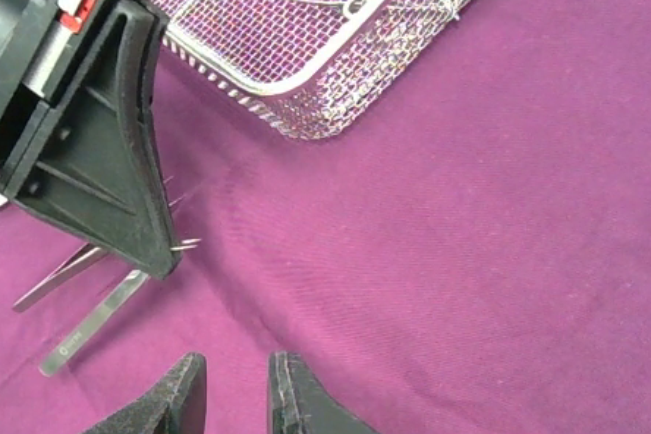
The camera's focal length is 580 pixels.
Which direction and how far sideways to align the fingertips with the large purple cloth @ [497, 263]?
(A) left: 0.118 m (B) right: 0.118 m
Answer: B
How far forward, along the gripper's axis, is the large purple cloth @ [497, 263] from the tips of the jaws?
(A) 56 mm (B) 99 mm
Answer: B
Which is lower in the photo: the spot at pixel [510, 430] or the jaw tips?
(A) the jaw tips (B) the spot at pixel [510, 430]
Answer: B
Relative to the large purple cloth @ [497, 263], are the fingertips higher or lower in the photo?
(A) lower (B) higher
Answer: A
